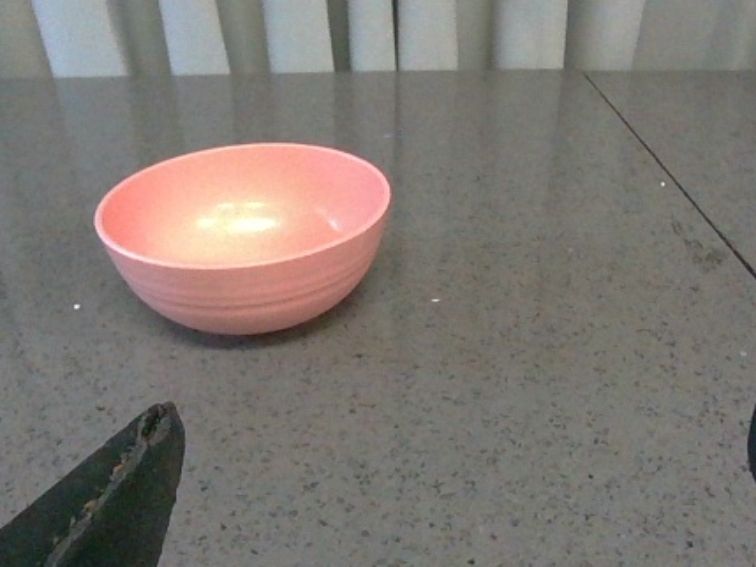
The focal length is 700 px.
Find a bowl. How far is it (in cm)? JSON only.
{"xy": [247, 238], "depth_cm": 40.2}
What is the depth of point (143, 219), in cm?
36.5
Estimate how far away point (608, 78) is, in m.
0.681
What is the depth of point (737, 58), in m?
0.733
